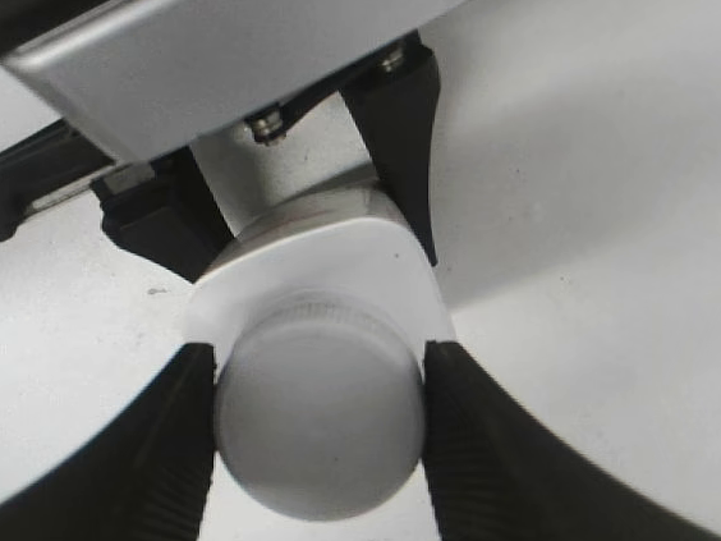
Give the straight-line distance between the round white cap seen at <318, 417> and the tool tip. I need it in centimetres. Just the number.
1.7
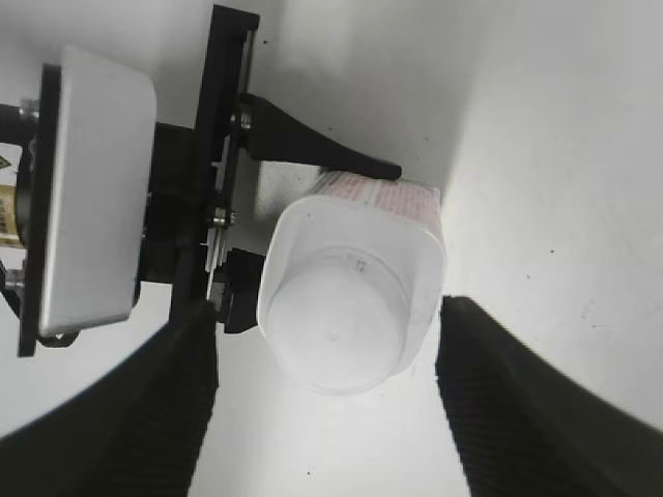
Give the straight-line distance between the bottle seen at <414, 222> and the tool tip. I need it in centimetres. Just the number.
5.3
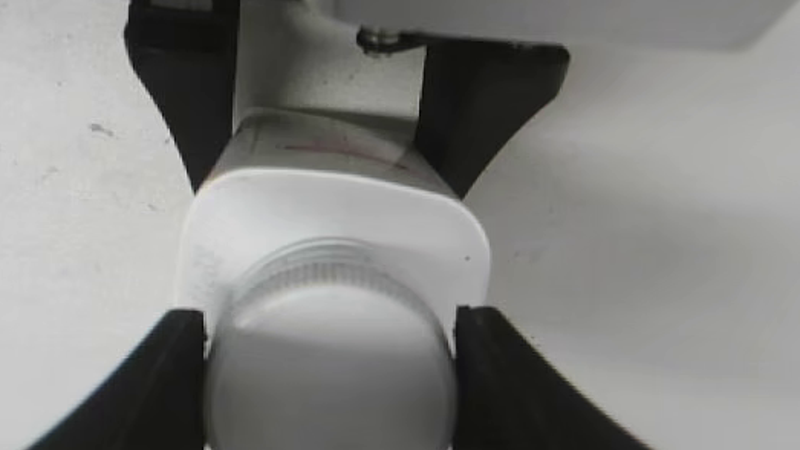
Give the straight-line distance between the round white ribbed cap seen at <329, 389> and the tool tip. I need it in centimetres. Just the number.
1.1
